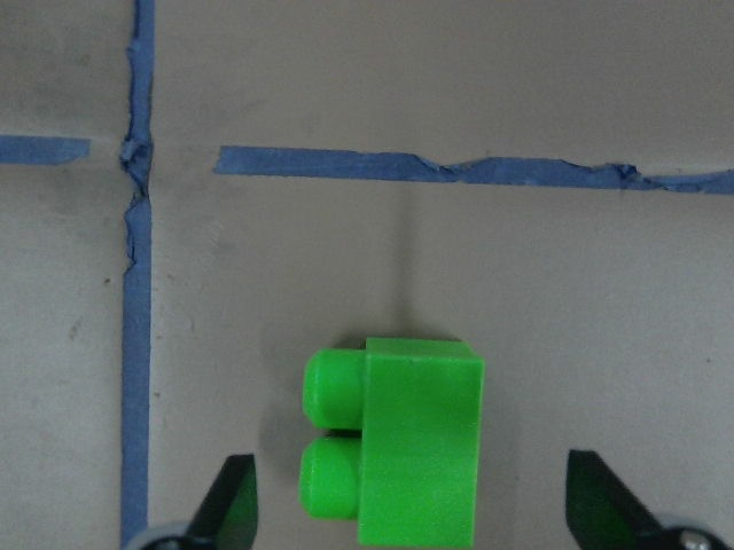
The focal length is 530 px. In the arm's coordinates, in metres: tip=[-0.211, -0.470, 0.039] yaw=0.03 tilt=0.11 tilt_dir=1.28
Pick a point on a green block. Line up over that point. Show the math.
Green block: at (401, 478)
Going straight down, the gripper lands at: (406, 458)
Offset right in the image ≈ -0.001 m
Offset up in the image ≈ -0.007 m
Image right, in the arm's axes = (cos(yaw), sin(yaw)) = (cos(0.03), sin(0.03)) = (1.000, 0.030)
Image up, in the arm's axes = (-sin(yaw), cos(yaw)) = (-0.030, 1.000)
Move = offset right * image right + offset up * image up = -0.001 * (1.000, 0.030) + (-0.007) * (-0.030, 1.000) = (-0.001, -0.007) m
New position = tip + move = (-0.211, -0.470) + (-0.001, -0.007) = (-0.212, -0.477) m
Distance to move = sqrt((-0.001)^2 + (-0.007)^2) = 0.007 m
Already lined up (within 0.02 m)? 0.007 < 0.02, so yes
